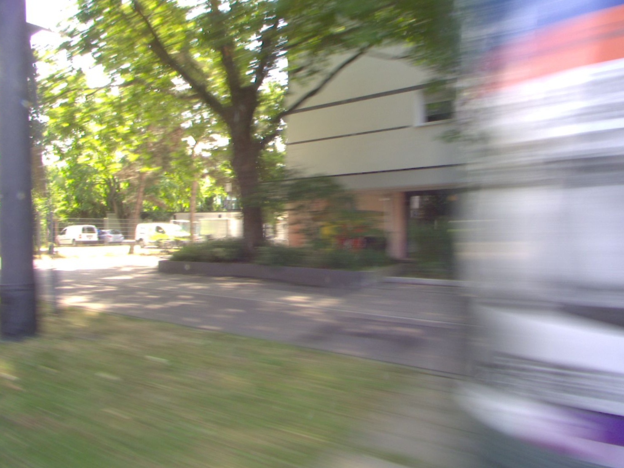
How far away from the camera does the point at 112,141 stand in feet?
49.2

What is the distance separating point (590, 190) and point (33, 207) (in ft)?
20.7

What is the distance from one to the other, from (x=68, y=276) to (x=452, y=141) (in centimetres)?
1051

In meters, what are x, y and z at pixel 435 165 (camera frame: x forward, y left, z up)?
(14.86, -4.43, 2.36)

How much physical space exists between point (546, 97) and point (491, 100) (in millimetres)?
375

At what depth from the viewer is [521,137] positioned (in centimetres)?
191

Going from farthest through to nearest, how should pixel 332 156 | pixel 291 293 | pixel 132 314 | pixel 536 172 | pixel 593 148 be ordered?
pixel 332 156 > pixel 291 293 > pixel 132 314 > pixel 536 172 > pixel 593 148

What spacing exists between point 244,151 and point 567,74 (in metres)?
10.1

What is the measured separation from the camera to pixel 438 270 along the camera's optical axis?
30.0 feet

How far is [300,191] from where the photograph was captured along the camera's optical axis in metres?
9.43

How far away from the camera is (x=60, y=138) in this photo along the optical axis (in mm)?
15164

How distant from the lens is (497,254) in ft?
6.80

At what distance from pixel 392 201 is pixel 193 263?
7.88m

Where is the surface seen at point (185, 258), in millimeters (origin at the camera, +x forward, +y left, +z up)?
(12005, 3661, -695)

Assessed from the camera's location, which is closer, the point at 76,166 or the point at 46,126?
the point at 46,126

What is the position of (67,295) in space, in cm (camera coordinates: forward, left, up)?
(846, 500, -120)

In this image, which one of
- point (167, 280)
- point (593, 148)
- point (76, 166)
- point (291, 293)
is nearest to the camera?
point (593, 148)

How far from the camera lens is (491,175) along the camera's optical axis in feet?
7.09

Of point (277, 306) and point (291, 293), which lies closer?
point (277, 306)

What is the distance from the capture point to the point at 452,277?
9.15 m

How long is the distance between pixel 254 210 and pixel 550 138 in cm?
995

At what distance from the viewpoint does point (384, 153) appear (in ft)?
52.2

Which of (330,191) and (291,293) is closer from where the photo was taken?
(291,293)
